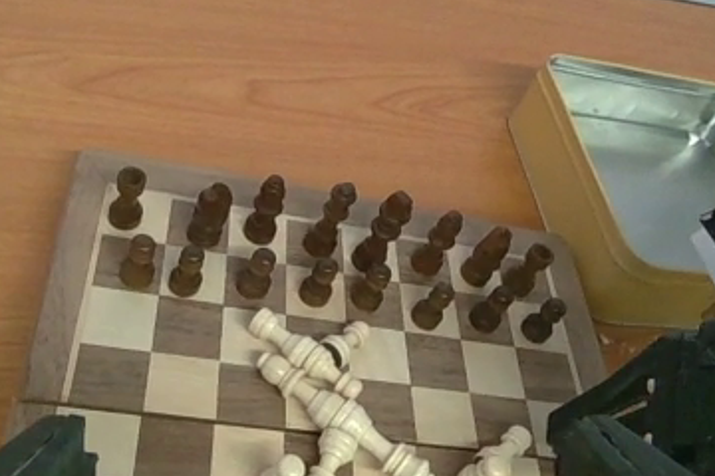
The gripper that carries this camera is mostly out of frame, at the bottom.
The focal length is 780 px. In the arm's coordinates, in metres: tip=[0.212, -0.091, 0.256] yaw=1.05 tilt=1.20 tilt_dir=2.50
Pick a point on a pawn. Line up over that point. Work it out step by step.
Pawn: pixel (255, 276)
Where the gripper would land: below the picture
Gap right in the picture ≈ 0.028 m
Gap up in the picture ≈ 0.180 m
Picture right, in the arm's axes = (cos(yaw), sin(yaw)) = (cos(1.05), sin(1.05)) = (0.498, 0.867)
Picture up, in the arm's axes = (-sin(yaw), cos(yaw)) = (-0.867, 0.498)
Move = gap right · picture right + gap up · picture up = 0.028 · (0.498, 0.867) + 0.180 · (-0.867, 0.498) = (-0.142, 0.114) m
Goal = tip + move = (0.212, -0.091) + (-0.142, 0.114) = (0.070, 0.023) m
Distance to move = √((-0.142)² + 0.114²) = 0.182 m
Lined up before the move (within 0.02 m)? 0.182 ≥ 0.02, so no
